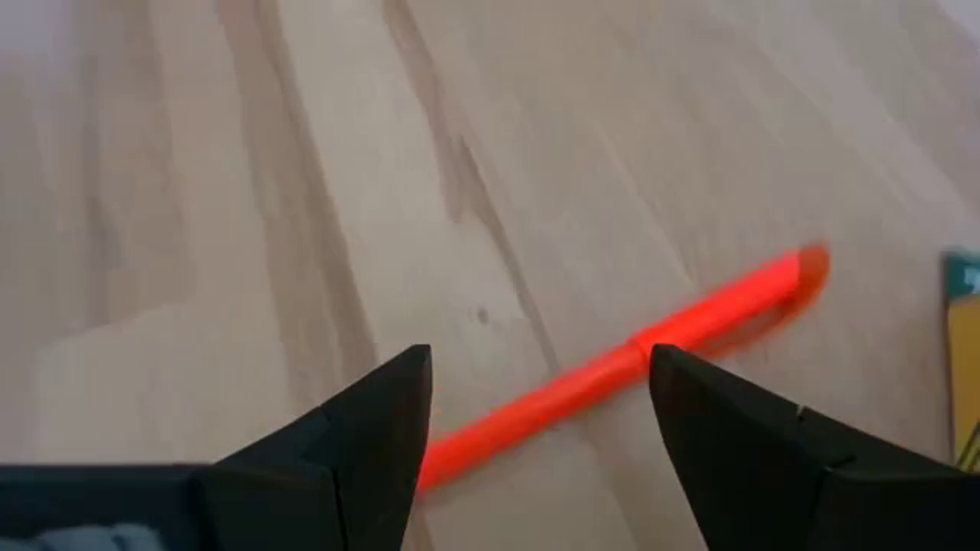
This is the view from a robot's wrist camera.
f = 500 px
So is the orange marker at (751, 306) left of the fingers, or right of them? right
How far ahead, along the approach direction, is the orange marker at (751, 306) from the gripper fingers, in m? approx. 0.027 m
